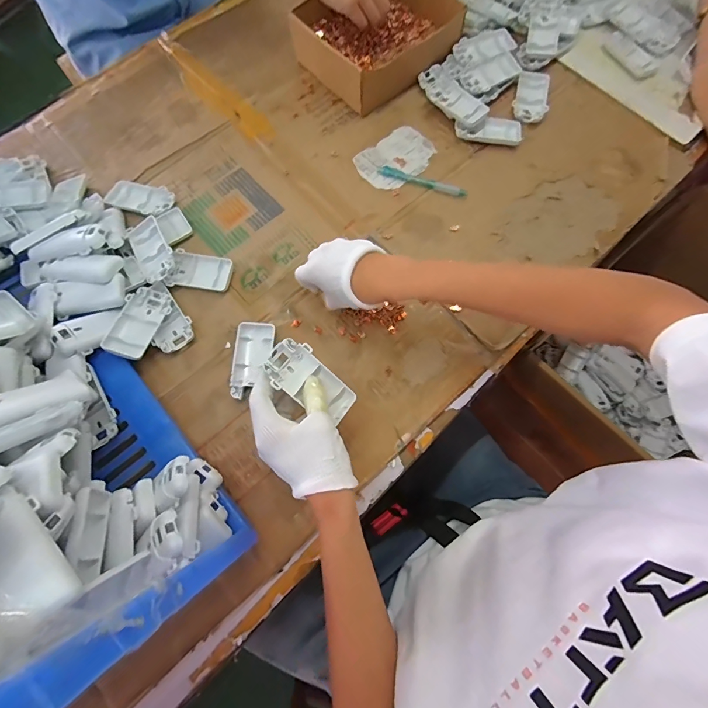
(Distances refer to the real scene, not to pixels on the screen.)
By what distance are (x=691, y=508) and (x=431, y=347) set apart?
0.28 m

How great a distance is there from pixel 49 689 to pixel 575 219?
0.64 metres

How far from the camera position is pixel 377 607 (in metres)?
0.34

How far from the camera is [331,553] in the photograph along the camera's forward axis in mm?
327

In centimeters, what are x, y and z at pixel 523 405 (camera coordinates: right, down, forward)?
(32.0, 9.8, 72.4)

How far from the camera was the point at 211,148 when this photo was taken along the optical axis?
0.56 m

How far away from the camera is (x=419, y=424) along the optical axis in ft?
1.48

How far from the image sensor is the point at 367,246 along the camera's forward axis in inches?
16.46

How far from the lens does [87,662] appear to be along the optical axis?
14.8cm

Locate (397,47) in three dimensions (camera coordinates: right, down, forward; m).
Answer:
(0.069, -0.490, 0.611)

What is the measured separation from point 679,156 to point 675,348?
0.45m

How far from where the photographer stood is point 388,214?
534 mm

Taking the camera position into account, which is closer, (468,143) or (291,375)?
(291,375)

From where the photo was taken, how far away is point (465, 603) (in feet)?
1.10

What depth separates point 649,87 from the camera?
0.59m

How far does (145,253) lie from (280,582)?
42.3cm

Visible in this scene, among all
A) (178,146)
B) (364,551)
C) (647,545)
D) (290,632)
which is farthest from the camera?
(178,146)

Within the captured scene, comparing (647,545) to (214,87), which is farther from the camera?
(214,87)

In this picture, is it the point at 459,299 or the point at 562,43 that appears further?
the point at 562,43

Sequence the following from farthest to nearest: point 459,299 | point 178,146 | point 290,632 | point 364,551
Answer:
point 178,146
point 290,632
point 459,299
point 364,551

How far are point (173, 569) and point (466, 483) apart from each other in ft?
1.34

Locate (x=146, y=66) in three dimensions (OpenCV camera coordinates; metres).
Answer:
(-0.333, -0.461, 0.615)

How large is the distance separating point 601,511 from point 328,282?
1.105ft
